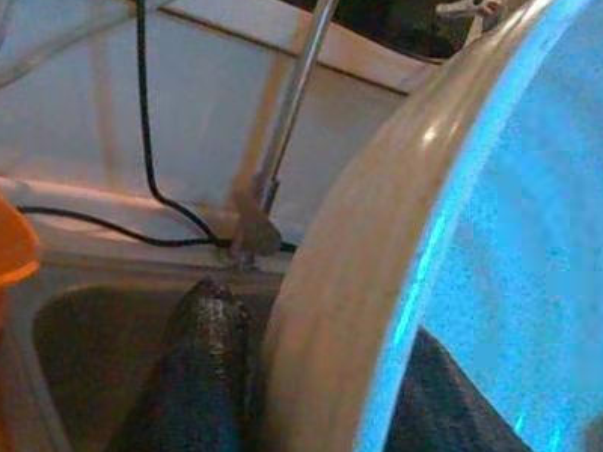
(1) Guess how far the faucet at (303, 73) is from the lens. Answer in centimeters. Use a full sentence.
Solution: The distance from the camera to the faucet at (303, 73) is 53.9 cm.
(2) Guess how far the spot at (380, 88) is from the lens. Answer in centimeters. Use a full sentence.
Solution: The distance from the camera to the spot at (380, 88) is 64.4 cm.
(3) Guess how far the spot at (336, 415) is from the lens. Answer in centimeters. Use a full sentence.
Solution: The distance from the camera to the spot at (336, 415) is 5.9 cm.
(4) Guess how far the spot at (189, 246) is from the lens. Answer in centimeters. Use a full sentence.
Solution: The distance from the camera to the spot at (189, 246) is 56.8 cm.
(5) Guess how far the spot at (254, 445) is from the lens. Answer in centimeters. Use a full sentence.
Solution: The distance from the camera to the spot at (254, 445) is 7.2 cm.
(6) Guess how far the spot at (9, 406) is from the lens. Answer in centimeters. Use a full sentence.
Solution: The distance from the camera to the spot at (9, 406) is 27.2 cm.
